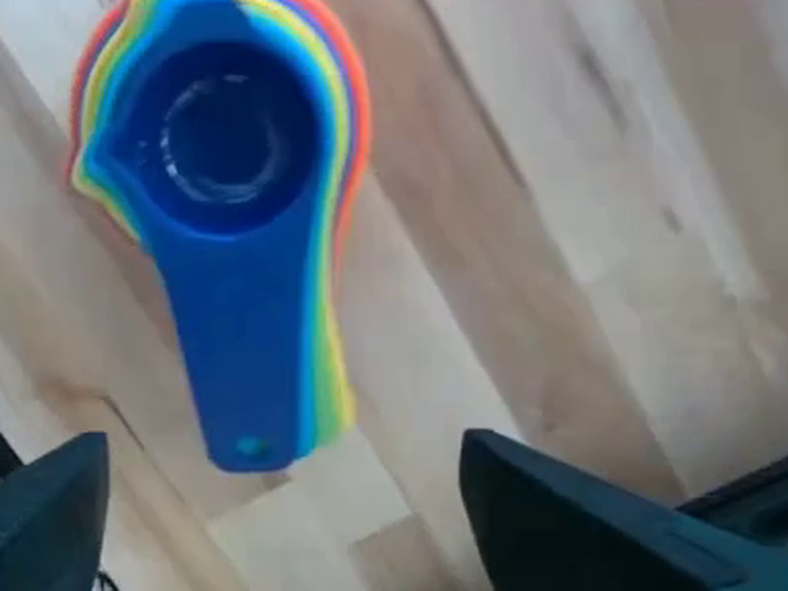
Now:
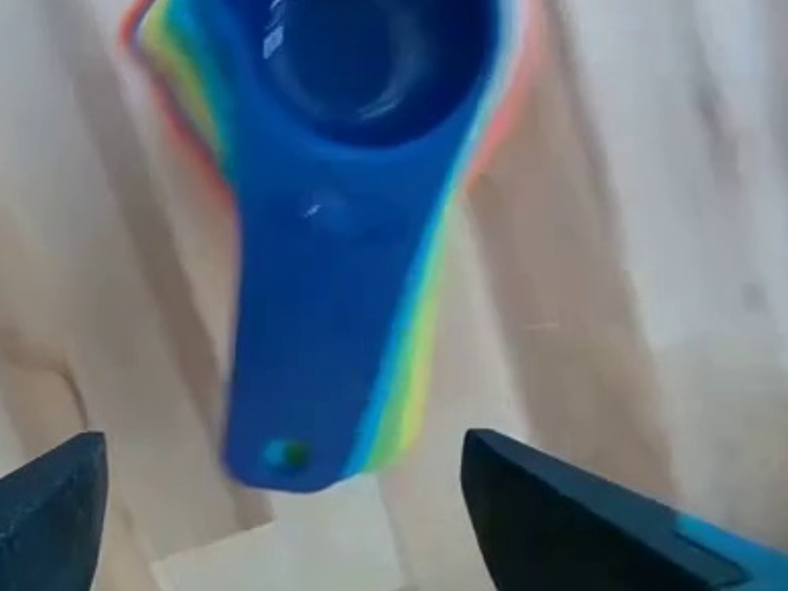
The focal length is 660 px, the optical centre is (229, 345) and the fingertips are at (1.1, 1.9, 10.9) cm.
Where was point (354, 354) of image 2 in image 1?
[279, 370]
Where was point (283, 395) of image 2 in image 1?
[238, 406]
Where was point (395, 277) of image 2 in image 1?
[291, 313]
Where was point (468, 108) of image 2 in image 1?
[312, 185]
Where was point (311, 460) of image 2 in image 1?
[272, 448]
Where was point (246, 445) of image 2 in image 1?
[223, 445]
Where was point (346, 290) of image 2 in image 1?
[258, 330]
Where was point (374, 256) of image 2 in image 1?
[271, 303]
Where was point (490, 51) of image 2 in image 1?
[322, 137]
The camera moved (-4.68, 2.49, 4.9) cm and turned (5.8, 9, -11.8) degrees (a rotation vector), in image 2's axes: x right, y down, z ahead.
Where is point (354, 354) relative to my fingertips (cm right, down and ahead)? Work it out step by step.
Match in image 1: (279, 370)
Lens distortion: small
Without the rotation = (279, 370) rotated by (-5.8, -9, 11.8) degrees = (163, 436)
Shift in x = 163 - 354 = -191 px
Pixels from centre = 163 - 229 = -66 px
Depth = (focal length * move right - pixels from centre * move ahead) / shift = (660 * (-4.68) - (-66) * 4.9) / (-191) = (-3088.8 - (-323.4)) / (-191) = -2765.4 / (-191) = 14.5 cm
Right of the camera = (x - centre x) * depth / focal length = (354 - 229) * 14.5 / 660 = 2.7 cm
Down from the camera = (y - centre y) * depth / focal length = (354 - 345) * 14.5 / 660 = 0.2 cm
From the fingertips = (right, down, depth) - fingertips = (2.7, 0.2, 14.5) - (1.1, 1.9, 10.9) = (1.6, -1.7, 3.6) cm
Would closing now pinch that exact spot? no
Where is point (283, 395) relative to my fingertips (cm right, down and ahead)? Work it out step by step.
Match in image 1: (238, 406)
Lens distortion: small
Without the rotation = (238, 406) rotated by (-5.8, -9, 11.8) degrees = (114, 465)
Shift in x = 114 - 283 = -169 px
Pixels from centre = 114 - 229 = -115 px
Depth = (focal length * move right - pixels from centre * move ahead) / shift = (660 * (-4.68) - (-115) * 4.9) / (-169) = (-3088.8 - (-563.5)) / (-169) = -2525.3 / (-169) = 14.9 cm
Right of the camera = (x - centre x) * depth / focal length = (283 - 229) * 14.9 / 660 = 1.2 cm
Down from the camera = (y - centre y) * depth / focal length = (395 - 345) * 14.9 / 660 = 1.1 cm
From the fingertips = (right, down, depth) - fingertips = (1.2, 1.1, 14.9) - (1.1, 1.9, 10.9) = (0.1, -0.8, 4.0) cm
Would closing now pinch that exact spot? no
